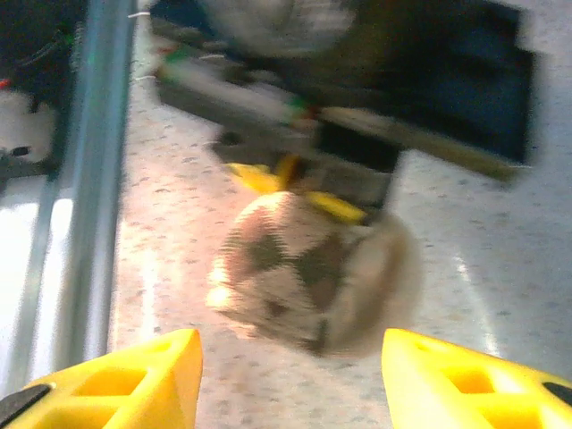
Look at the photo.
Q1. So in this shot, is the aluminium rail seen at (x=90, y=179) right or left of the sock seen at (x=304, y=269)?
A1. left

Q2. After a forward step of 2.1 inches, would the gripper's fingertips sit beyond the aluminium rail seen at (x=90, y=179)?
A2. Nope.

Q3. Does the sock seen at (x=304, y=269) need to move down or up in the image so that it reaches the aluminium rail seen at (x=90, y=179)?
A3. up

